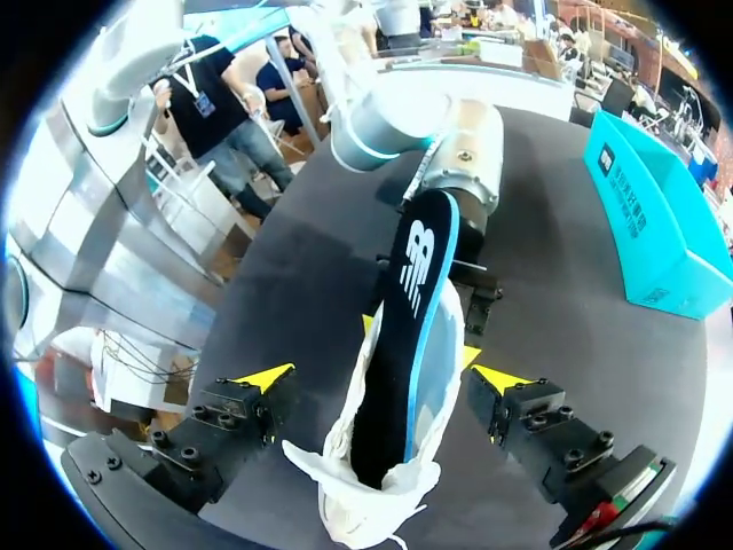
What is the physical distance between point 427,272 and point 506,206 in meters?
0.274

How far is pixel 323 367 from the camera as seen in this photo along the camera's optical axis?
273mm

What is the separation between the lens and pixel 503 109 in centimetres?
49.7

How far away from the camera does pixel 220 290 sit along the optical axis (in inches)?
26.80

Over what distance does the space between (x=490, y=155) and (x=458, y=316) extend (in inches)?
8.01

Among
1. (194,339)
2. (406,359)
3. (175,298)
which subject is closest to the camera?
(406,359)

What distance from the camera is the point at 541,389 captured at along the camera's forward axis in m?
0.067

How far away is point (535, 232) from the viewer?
29.9 cm

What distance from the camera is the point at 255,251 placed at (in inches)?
15.39

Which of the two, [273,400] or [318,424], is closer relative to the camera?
[273,400]

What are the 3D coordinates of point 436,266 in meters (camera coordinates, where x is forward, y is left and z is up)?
(0.135, -0.031, 0.009)

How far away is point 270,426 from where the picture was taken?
7.8cm

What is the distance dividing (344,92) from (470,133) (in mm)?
202

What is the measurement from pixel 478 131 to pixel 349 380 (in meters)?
0.342

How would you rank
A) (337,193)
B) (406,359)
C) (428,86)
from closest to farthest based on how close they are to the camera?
(406,359)
(428,86)
(337,193)

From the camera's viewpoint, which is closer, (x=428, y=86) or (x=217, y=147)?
(x=428, y=86)

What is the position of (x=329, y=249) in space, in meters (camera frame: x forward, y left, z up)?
(0.355, 0.081, 0.049)

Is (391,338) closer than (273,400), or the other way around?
(273,400)

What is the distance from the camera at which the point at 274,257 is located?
0.373 meters

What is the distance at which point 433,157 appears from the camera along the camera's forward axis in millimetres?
257

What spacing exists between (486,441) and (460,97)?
0.445m

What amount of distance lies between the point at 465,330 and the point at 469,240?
8.5 centimetres

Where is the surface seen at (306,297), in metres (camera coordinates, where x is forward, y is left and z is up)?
(0.324, 0.107, -0.022)
